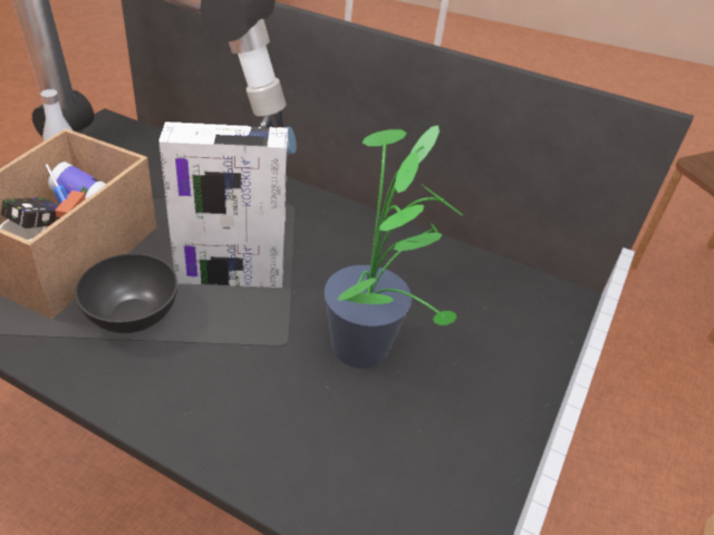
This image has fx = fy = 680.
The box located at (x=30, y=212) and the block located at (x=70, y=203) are 72 mm apart.
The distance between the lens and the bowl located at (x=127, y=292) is 1213 mm.
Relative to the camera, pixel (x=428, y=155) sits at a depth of 1493 mm.
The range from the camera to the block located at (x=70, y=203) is 1190 mm.
